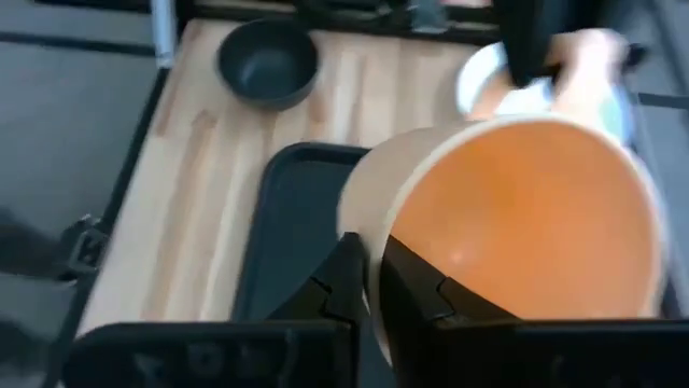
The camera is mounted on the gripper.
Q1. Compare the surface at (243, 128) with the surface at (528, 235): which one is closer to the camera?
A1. The surface at (528, 235).

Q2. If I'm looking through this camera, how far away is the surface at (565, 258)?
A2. 134 mm.

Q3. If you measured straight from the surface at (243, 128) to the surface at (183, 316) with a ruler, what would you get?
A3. 276 mm.

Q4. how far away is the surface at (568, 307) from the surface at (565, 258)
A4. 18 mm.

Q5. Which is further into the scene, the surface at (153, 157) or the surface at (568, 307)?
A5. The surface at (153, 157).

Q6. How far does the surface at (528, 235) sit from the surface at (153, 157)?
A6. 518 mm.

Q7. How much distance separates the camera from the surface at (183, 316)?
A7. 434 mm.

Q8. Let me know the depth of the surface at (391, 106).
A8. 563 mm.

